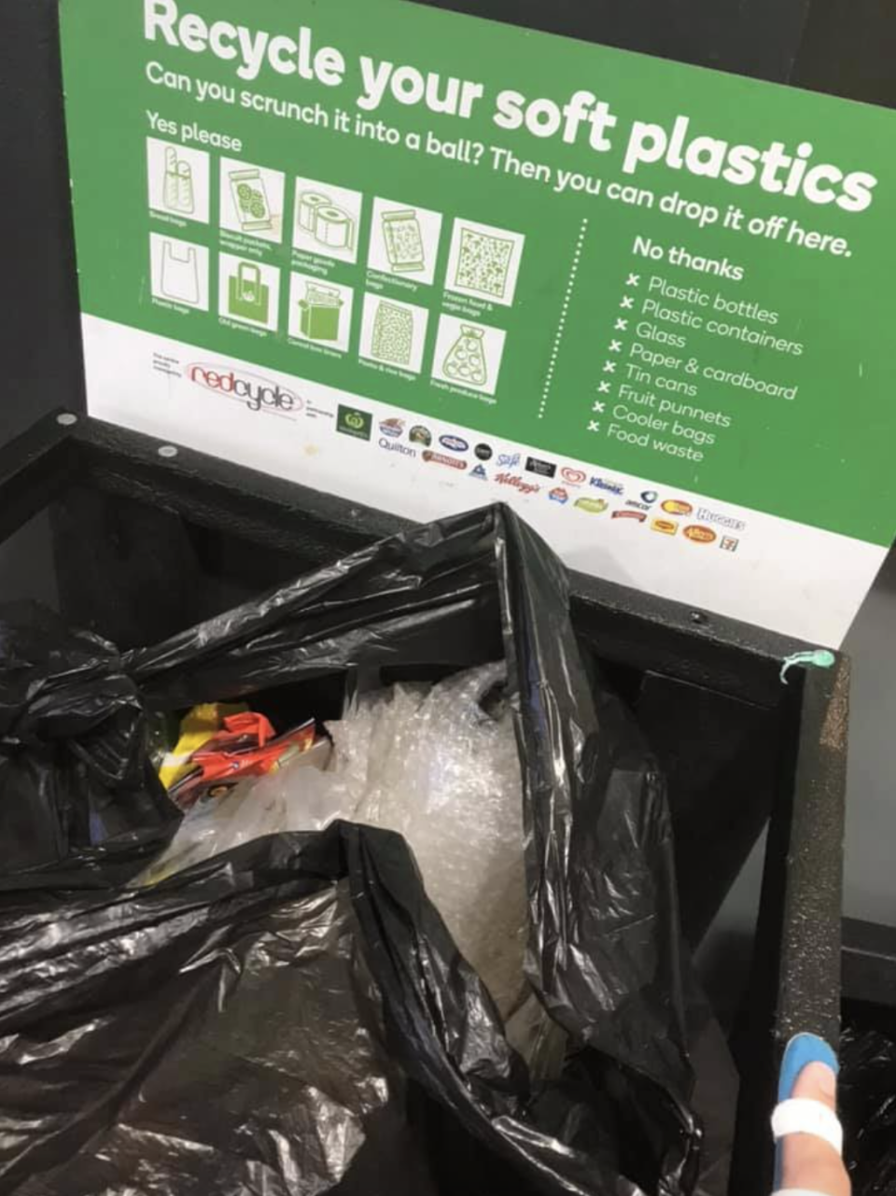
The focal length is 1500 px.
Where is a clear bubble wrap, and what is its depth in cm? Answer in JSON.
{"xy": [417, 799], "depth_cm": 98.6}
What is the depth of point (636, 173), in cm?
87.2
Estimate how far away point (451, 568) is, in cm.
97.7
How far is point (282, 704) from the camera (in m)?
1.133
